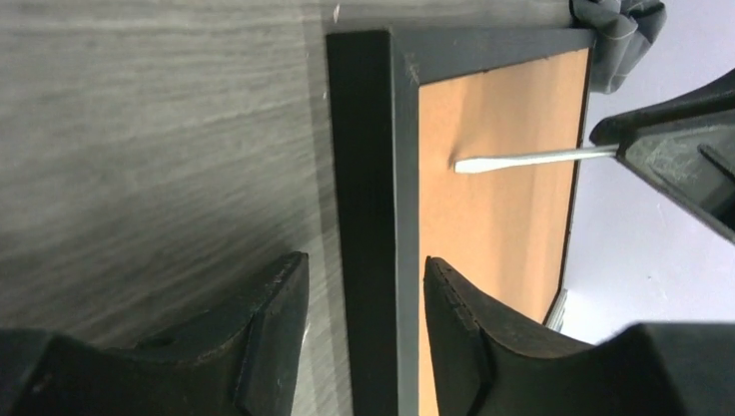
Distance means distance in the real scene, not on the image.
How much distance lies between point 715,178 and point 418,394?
6.86 inches

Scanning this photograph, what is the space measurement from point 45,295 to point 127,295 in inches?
0.68

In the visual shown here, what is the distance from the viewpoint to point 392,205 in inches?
5.92

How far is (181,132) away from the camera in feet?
0.35

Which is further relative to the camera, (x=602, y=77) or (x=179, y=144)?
(x=602, y=77)

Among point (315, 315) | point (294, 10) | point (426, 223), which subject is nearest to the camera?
point (294, 10)

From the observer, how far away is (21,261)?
0.272ft

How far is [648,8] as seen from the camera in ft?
1.63

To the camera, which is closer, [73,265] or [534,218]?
[73,265]

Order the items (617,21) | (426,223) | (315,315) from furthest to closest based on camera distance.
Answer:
(617,21) > (426,223) > (315,315)

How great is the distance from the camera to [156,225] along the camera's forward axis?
4.13 inches

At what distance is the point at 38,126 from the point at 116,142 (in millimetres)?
15

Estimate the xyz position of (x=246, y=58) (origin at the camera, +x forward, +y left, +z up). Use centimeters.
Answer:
(11.9, 3.3, 4.1)

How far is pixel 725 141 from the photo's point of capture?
0.622ft

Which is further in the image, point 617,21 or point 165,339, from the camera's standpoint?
point 617,21

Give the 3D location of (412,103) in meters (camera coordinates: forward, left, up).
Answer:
(0.152, -0.016, 0.037)

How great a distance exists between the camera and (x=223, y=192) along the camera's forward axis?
0.12 meters

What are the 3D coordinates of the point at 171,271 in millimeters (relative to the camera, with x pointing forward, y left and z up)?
(110, 50, -16)

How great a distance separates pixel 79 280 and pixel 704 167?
0.24 meters

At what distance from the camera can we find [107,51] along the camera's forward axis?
0.09 m

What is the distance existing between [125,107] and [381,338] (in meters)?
0.12

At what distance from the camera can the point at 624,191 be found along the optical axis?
2.291ft

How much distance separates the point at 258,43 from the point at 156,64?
32mm
